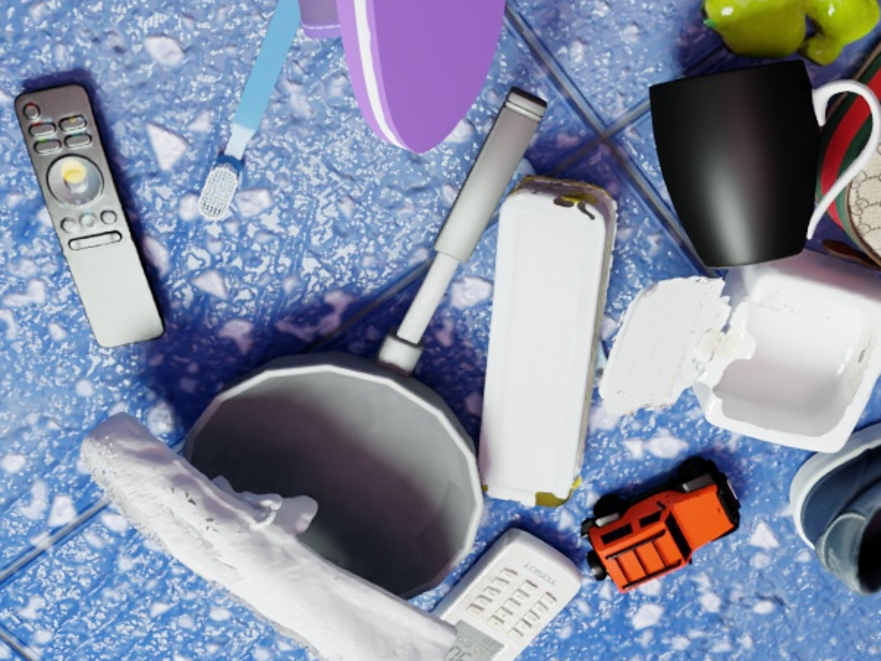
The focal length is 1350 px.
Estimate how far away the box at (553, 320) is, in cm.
77.7
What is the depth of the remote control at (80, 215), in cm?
74.1
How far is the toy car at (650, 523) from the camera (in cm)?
83.7
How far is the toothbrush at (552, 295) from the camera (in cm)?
78.1
